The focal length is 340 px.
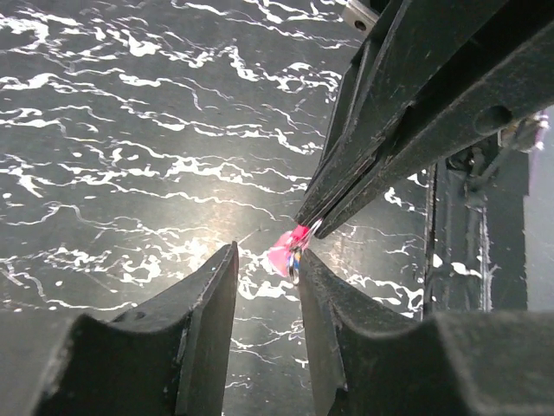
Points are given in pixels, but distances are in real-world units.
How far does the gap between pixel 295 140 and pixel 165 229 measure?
7.75 inches

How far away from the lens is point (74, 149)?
416 millimetres

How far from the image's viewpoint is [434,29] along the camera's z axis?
8.8 centimetres

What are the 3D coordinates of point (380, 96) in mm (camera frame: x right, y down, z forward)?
(34, -36, 106)

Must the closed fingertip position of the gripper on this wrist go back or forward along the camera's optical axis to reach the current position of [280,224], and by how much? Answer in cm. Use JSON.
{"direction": "forward", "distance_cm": 26.1}

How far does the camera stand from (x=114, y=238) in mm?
390

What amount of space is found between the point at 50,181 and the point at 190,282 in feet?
1.282

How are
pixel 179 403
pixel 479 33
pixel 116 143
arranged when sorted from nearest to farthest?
pixel 179 403 < pixel 479 33 < pixel 116 143

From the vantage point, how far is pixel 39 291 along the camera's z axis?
0.367 meters

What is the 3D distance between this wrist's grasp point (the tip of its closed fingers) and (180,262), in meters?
0.263

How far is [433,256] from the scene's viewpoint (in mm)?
414

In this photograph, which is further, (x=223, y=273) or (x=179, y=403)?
(x=223, y=273)

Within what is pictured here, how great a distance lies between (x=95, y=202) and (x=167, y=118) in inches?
5.40

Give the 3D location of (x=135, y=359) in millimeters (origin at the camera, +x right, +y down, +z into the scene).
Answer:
(-19, 21, 48)

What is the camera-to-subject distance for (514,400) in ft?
0.095

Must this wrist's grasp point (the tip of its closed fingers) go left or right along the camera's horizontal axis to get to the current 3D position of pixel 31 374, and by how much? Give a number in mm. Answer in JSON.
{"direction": "left", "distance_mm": 20}

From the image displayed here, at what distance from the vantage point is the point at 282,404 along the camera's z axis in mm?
356

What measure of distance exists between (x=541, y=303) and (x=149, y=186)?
0.496 metres

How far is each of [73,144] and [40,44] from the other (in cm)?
16.1

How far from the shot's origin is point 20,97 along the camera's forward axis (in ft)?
1.409

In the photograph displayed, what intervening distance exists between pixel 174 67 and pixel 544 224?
0.533 meters

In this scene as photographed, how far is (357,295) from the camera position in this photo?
89 millimetres

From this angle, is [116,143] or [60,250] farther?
[116,143]

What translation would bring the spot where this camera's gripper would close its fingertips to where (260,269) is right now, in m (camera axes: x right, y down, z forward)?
(-0.010, 0.049, 0.244)

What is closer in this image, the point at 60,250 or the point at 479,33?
the point at 479,33

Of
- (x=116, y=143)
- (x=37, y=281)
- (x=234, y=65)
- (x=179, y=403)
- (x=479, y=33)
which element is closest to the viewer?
(x=179, y=403)

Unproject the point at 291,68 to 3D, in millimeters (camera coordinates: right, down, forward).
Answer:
(29, -197, 473)
